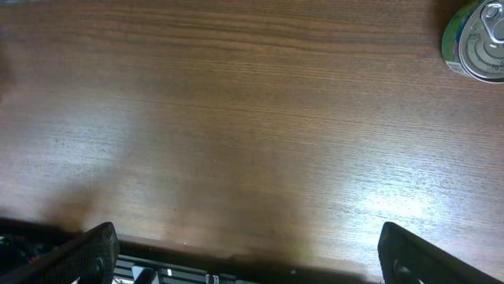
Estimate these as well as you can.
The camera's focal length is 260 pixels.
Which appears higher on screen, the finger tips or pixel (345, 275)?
In the image, the finger tips appear higher than pixel (345, 275).

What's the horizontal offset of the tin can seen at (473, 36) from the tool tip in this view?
It's 186 mm right.

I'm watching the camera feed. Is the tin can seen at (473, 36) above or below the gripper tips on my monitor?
In the photo, the tin can seen at (473, 36) is above the gripper tips.

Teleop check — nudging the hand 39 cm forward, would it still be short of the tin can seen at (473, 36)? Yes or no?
No.

